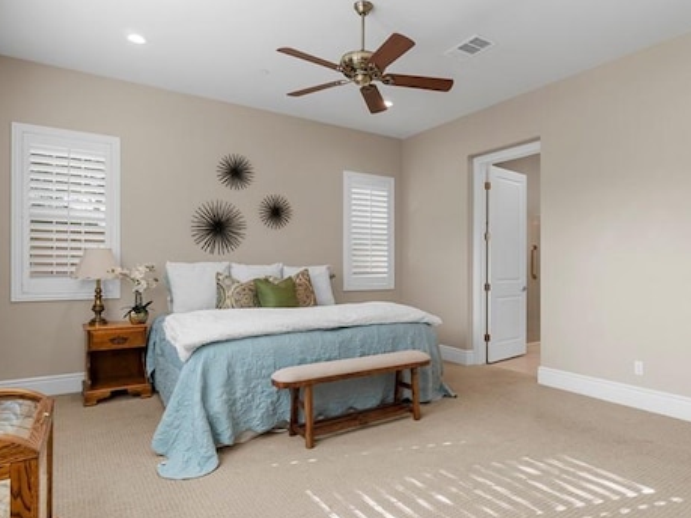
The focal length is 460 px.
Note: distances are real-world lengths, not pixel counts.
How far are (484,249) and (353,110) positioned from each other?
213cm

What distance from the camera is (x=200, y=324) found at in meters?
3.25

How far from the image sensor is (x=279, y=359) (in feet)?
10.4

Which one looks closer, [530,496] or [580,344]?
[530,496]

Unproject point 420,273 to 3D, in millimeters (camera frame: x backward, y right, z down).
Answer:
(-5854, 981, 185)

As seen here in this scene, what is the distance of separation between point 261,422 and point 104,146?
300cm

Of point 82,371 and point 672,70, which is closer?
point 672,70

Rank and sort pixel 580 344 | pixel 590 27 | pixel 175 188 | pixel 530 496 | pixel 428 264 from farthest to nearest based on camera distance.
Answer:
pixel 428 264
pixel 175 188
pixel 580 344
pixel 590 27
pixel 530 496

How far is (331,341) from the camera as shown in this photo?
3.41 metres

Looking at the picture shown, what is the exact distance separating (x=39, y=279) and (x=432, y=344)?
3400mm

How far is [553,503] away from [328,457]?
128cm

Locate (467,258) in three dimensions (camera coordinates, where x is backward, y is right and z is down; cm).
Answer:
(-520, 141, -1)

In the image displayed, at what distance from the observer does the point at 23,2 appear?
333 centimetres

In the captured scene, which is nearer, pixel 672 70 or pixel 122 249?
pixel 672 70

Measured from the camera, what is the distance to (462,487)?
7.56ft

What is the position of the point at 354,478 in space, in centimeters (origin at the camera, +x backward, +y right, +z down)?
(-247, 6, 118)

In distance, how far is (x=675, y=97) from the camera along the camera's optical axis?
324 cm

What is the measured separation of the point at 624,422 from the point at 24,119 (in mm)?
5349

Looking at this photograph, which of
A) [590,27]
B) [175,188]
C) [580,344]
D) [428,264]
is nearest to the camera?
[590,27]

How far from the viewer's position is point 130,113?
15.1ft

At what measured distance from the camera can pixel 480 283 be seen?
518 centimetres

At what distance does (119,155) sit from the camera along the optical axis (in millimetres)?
4561

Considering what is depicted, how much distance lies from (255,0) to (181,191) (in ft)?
7.32
